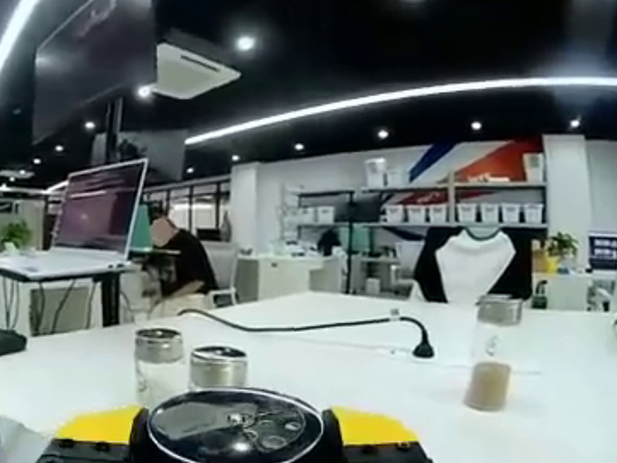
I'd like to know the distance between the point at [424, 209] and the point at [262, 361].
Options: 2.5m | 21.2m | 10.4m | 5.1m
5.1m
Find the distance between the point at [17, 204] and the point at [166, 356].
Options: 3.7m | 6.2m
6.2m
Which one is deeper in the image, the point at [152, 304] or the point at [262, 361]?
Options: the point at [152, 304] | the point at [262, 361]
the point at [152, 304]
